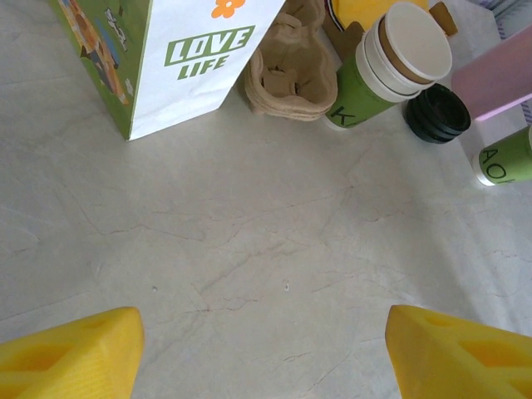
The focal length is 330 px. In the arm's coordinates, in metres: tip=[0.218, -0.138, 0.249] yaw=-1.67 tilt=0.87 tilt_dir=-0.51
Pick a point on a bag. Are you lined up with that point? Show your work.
Bag: pixel (163, 60)
Where the gripper would land if lowered straight down: (152, 314)
Gap right in the picture ≈ -0.026 m, after correcting for the viewing angle (in raw pixels, the point is right of the landing spot)
Gap up in the picture ≈ 0.168 m
Picture right, in the arm's axes = (cos(yaw), sin(yaw)) = (cos(-1.67), sin(-1.67)) = (-0.099, -0.995)
Picture up, in the arm's axes = (-sin(yaw), cos(yaw)) = (0.995, -0.099)
Move = gap right × picture right + gap up × picture up = -0.026 × (-0.099, -0.995) + 0.168 × (0.995, -0.099) = (0.170, 0.009) m
Target = tip + move = (0.218, -0.138) + (0.170, 0.009) = (0.388, -0.129) m
Distance to move = √(0.170² + 0.009²) = 0.170 m
Lined up (within 0.02 m)? 0.170 ≥ 0.02, so no
